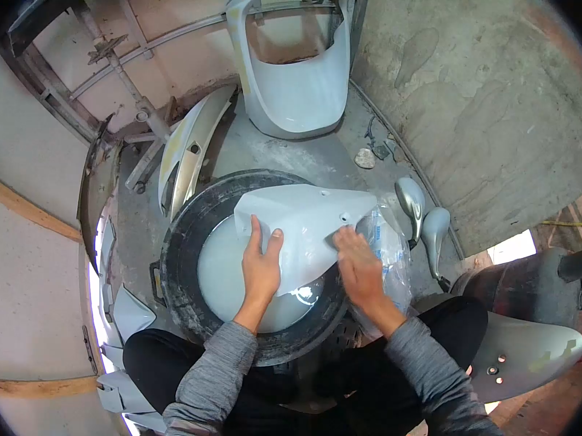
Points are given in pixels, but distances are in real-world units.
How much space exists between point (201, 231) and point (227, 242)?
0.275 ft

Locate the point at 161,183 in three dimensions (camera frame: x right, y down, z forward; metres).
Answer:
(-0.459, -0.126, 0.695)

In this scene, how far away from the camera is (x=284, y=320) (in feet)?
1.78

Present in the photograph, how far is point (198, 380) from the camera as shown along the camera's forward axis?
237mm

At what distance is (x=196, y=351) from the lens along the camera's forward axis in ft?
0.99

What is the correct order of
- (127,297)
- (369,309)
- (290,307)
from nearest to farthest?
(369,309) → (290,307) → (127,297)

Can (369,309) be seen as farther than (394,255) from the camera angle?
No

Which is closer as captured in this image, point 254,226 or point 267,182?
point 254,226

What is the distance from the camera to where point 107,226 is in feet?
2.57

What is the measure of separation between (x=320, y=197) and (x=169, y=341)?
0.40 m

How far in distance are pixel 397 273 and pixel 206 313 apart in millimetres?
508

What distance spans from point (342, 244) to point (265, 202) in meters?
0.17

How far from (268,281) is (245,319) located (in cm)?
7.1

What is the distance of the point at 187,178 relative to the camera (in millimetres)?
662

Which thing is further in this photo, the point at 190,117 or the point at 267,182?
the point at 190,117

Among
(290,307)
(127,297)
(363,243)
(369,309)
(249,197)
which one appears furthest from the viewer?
(127,297)

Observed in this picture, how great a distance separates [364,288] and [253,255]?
0.638 feet

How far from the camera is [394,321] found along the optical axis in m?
0.33

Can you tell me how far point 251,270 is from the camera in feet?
1.17

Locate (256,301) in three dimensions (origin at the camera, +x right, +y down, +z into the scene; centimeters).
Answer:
(-5.4, 13.0, 33.1)

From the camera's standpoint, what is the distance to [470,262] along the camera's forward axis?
25.83 inches

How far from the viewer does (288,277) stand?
1.191 feet

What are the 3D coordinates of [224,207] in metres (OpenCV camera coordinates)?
(-0.190, -0.030, 0.626)
